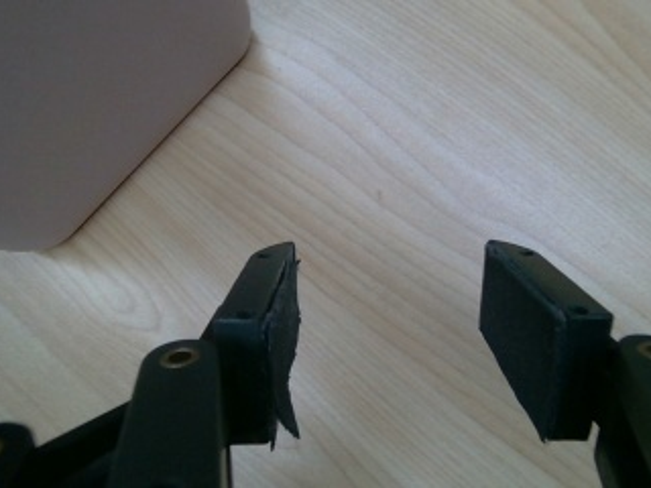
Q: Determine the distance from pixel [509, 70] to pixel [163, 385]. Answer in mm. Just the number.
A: 197
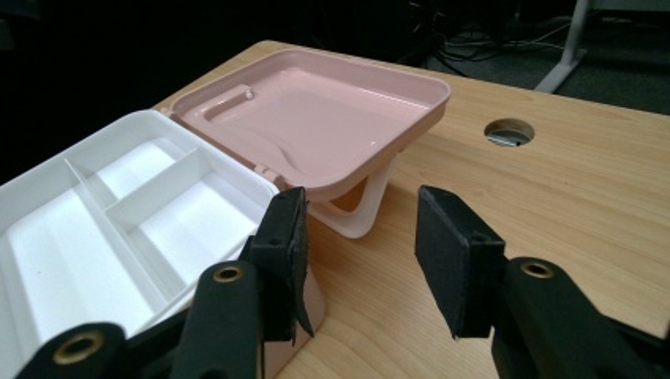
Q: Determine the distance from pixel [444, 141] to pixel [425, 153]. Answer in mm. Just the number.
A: 29
